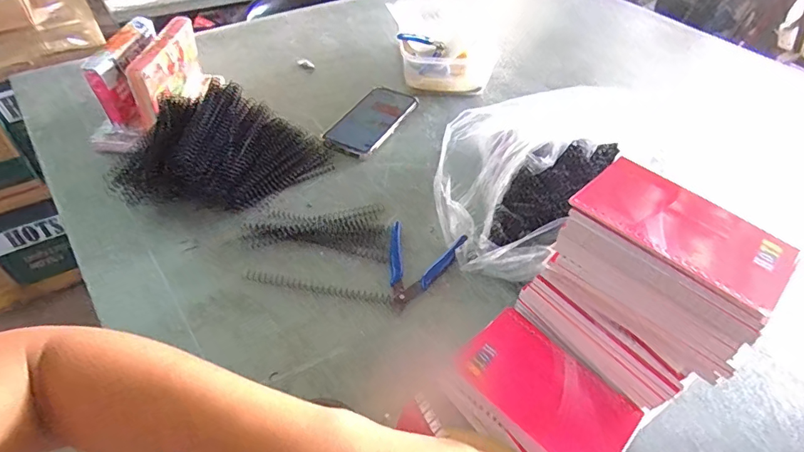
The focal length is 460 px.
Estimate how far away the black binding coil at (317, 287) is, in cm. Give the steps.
Edge pixels: (244, 275), (392, 301)
Real span parallel to the image plane ≈ 15.9 cm
Span in pixels = √((392 − 244)² + (301 − 275)²) = 150 px
Distance from the camera = focal length × real span / span in pixels = 460 × 15.9 / 150 = 48.8 cm
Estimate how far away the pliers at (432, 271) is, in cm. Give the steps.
Edge pixels: (392, 305), (467, 239)
Real span parallel to the image plane ≈ 10.9 cm
Span in pixels = √((467 − 392)² + (305 − 239)²) = 100 px
Distance from the camera = focal length × real span / span in pixels = 460 × 10.9 / 100 = 50.1 cm
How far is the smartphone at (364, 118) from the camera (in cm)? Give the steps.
Edge pixels: (339, 150), (403, 92)
Real span parallel to the image plane ≈ 13.1 cm
Span in pixels = √((403 − 339)² + (150 − 92)²) = 86 px
Distance from the camera = focal length × real span / span in pixels = 460 × 13.1 / 86 = 70.1 cm
